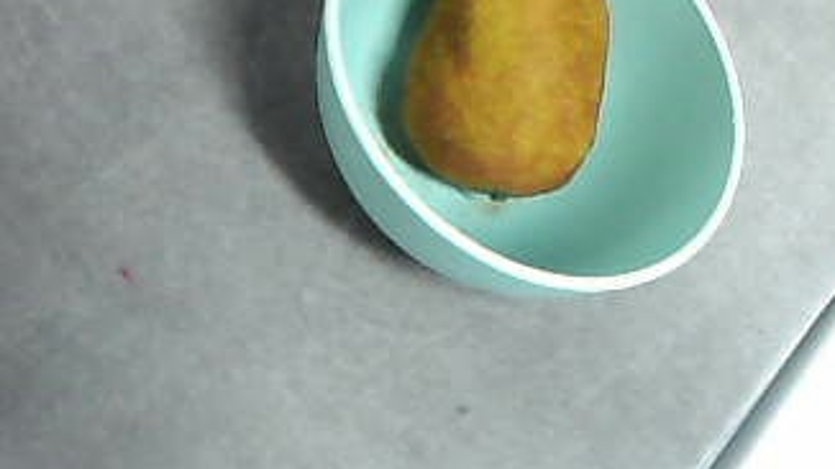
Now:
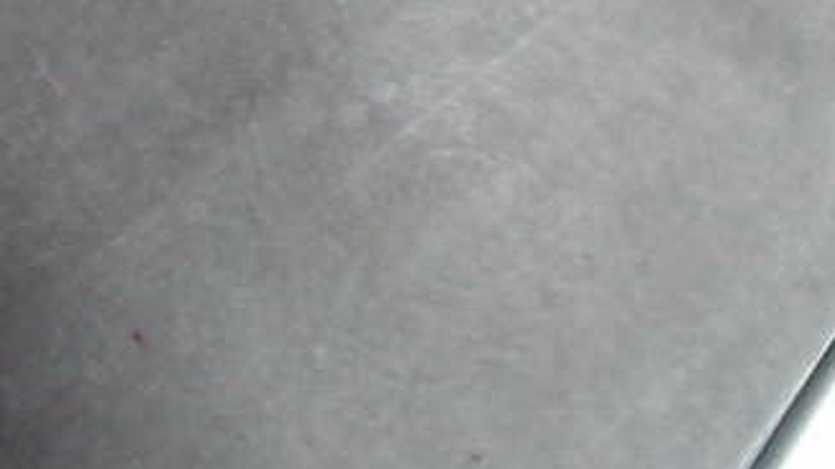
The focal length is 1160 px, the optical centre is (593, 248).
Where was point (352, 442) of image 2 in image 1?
[338, 388]
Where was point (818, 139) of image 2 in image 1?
[817, 108]
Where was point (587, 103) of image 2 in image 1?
hidden
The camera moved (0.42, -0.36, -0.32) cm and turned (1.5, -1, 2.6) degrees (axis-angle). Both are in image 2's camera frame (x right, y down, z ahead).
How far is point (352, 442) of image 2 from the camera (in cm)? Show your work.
In image 1: (338, 388)
Lens distortion: small
Corrected for the turn = (338, 388) rotated by (-1.5, 1, -2.6) degrees = (366, 429)
Parallax in x = 366 - 352 = 14 px
Pixels from centre = 366 - 593 = -227 px
Depth = (focal length * move right - pixels from centre * move ahead) / parallax = (1160 * 0.42 - (-227) * (-0.32)) / 14 = (487.2 - 72.64) / 14 = 414.56 / 14 = 29.6 cm
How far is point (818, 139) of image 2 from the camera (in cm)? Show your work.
In image 1: (817, 108)
Lens distortion: small
Corrected for the turn = (817, 108) rotated by (-1.5, 1, -2.6) degrees = (831, 128)
Parallax in x = 831 - 818 = 13 px
Pixels from centre = 831 - 593 = 238 px
Depth = (focal length * move right - pixels from centre * move ahead) / parallax = (1160 * 0.42 - 238 * (-0.32)) / 13 = (487.2 - (-76.16)) / 13 = 563.36 / 13 = 43.3 cm
